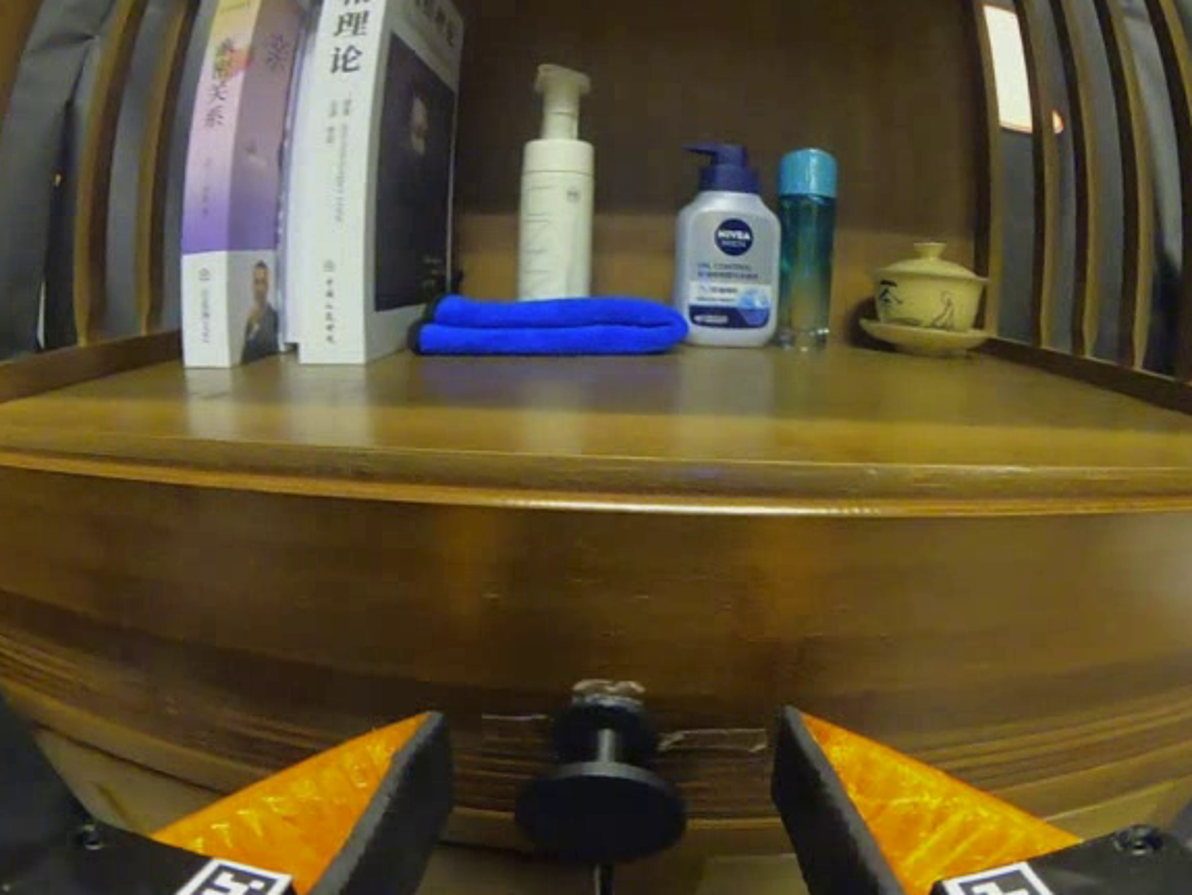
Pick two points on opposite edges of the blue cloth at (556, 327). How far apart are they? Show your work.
Actual size ≈ 13.3 cm
Edges: (420, 327), (686, 327)
Apparent size = 686 − 420 = 266 px
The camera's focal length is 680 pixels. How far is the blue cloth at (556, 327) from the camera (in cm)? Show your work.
Distance from the camera = focal length × actual size ÷ apparent size = 680 × 13.3 ÷ 266 = 34.0 cm
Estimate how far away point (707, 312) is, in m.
0.381
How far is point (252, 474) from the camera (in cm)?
14.9
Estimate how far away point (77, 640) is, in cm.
16.0
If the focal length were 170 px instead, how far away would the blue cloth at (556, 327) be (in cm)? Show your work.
Distance from the camera = focal length × actual size ÷ apparent size = 170 × 13.3 ÷ 266 = 8.5 cm
